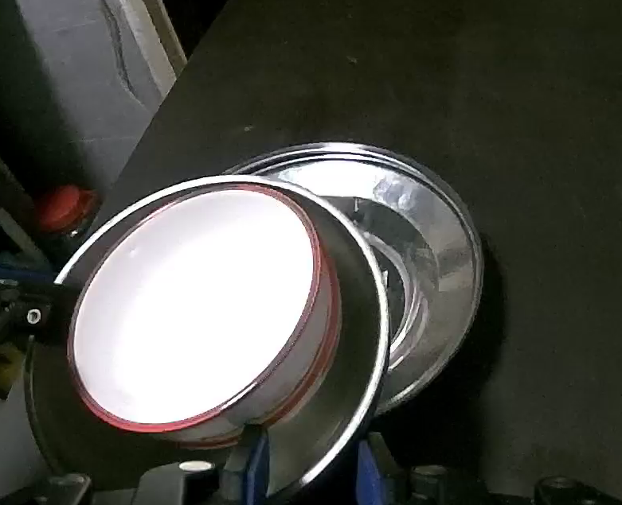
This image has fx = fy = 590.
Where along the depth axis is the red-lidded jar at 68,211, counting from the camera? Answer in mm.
About 1249 mm

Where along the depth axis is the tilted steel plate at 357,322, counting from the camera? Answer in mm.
About 155 mm

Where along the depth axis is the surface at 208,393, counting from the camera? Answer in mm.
About 139 mm

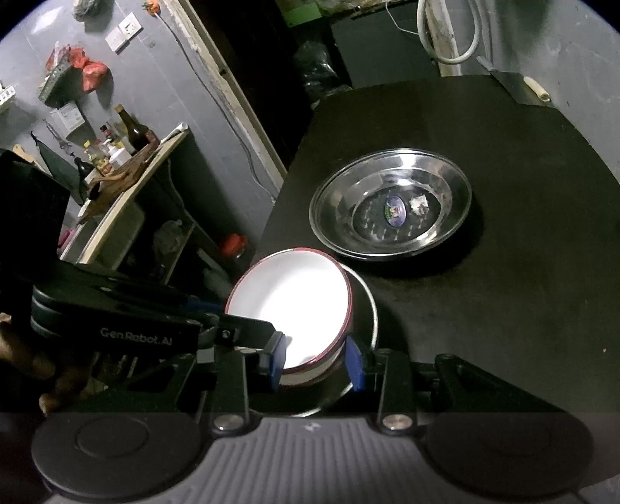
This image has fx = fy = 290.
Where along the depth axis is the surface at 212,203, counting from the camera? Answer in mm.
About 1283 mm

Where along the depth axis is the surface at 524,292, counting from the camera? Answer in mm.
About 192 mm

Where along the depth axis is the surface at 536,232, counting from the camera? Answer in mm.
About 215 mm

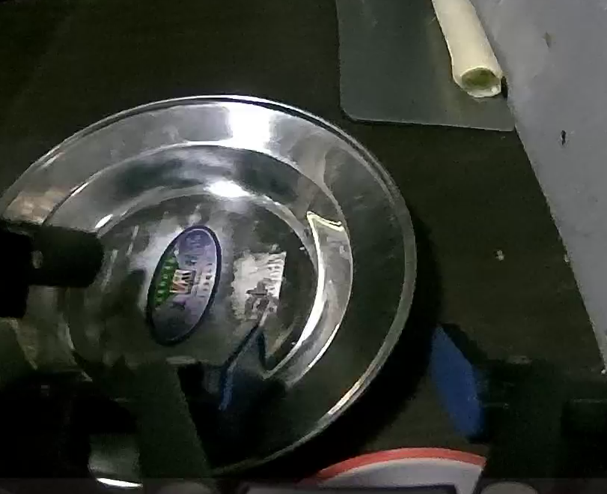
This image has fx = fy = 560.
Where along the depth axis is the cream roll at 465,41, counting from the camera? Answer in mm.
About 257 mm

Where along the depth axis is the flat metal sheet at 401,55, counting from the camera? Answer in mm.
About 276 mm

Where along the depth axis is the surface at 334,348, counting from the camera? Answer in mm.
About 161 mm

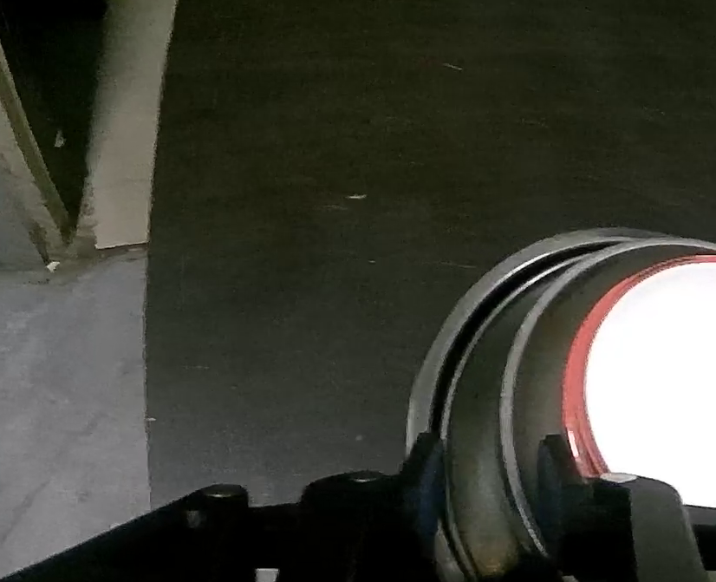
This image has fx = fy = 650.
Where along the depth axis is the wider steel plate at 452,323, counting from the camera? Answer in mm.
About 197 mm

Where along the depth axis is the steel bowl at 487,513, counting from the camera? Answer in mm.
About 151 mm

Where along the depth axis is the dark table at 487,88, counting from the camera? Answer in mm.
About 298 mm

